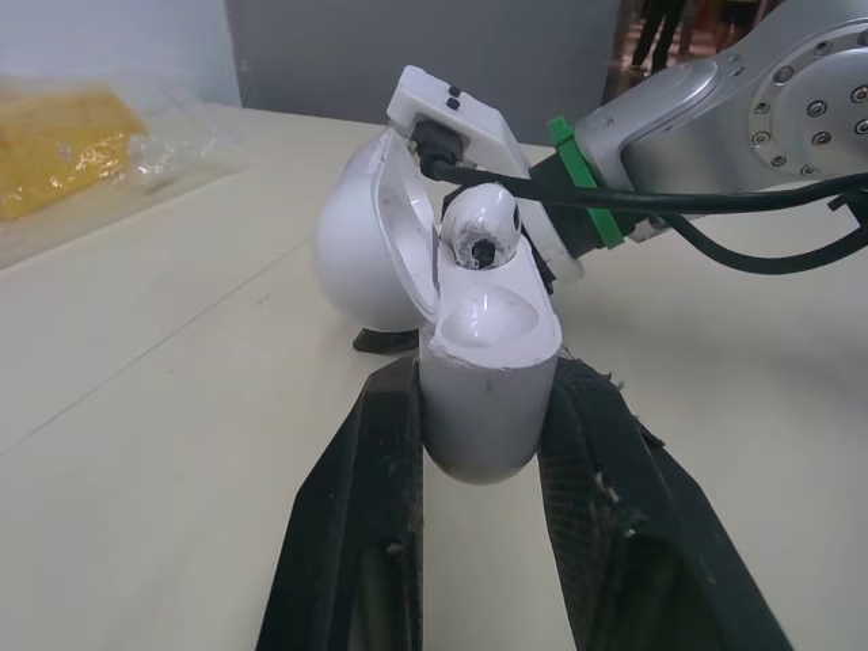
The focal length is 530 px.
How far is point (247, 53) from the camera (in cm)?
77.5
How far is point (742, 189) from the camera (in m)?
0.202
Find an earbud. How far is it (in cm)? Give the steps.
Location: (480, 229)
Endpoints: (442, 226), (520, 226)
Apparent size = 520 − 442 = 78 px
Actual size ≈ 1.3 cm
Depth = focal length × actual size ÷ apparent size = 530 × 1.3 ÷ 78 = 8.8 cm
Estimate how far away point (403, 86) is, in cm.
19.8
